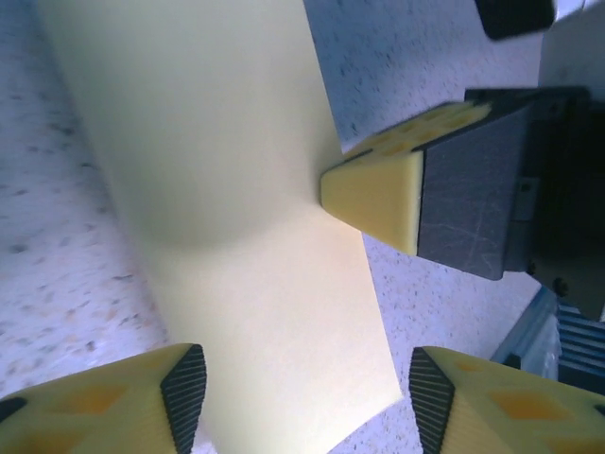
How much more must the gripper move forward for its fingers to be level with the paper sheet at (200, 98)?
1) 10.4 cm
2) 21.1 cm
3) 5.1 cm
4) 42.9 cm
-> 3
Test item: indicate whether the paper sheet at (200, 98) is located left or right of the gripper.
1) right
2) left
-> 2
